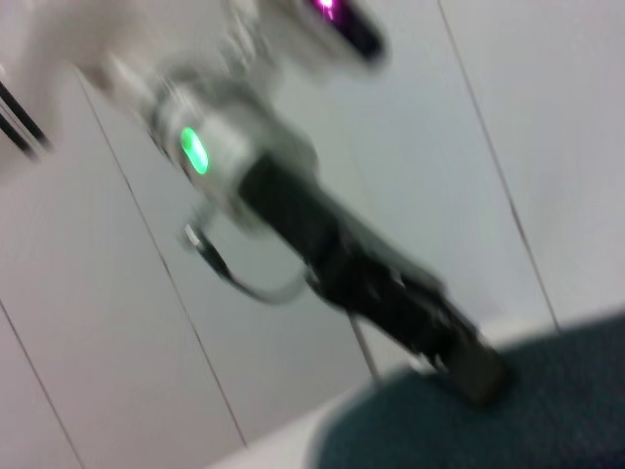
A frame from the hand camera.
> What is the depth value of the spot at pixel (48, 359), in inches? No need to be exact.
54 in
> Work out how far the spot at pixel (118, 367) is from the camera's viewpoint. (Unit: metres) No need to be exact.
1.41 m
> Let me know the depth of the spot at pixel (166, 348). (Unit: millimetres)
1421 mm
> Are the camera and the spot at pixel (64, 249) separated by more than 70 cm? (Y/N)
Y
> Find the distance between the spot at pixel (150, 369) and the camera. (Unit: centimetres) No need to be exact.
142 cm
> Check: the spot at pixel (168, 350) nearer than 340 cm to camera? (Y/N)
Y
